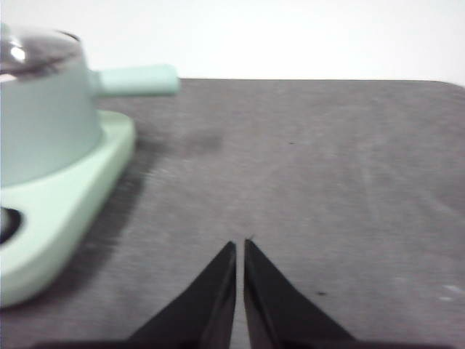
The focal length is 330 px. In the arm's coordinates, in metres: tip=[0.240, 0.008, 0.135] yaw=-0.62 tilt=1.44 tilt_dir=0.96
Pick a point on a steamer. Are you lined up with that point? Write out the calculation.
Steamer: at (41, 109)
Going straight down, the gripper lands: below the image
Error right in the image ≈ -0.154 m
Error up in the image ≈ 0.157 m
Image right, in the arm's axes = (cos(yaw), sin(yaw)) = (cos(-0.62), sin(-0.62)) = (0.814, -0.581)
Image up, in the arm's axes = (-sin(yaw), cos(yaw)) = (0.581, 0.814)
Move = error right × image right + error up × image up = -0.154 × (0.814, -0.581) + 0.157 × (0.581, 0.814) = (-0.034, 0.217) m
Target = tip + move = (0.240, 0.008) + (-0.034, 0.217) = (0.206, 0.225) m
Distance to move = √((-0.034)² + 0.217²) = 0.220 m
Lined up (within 0.02 m)? 0.220 ≥ 0.02, so no
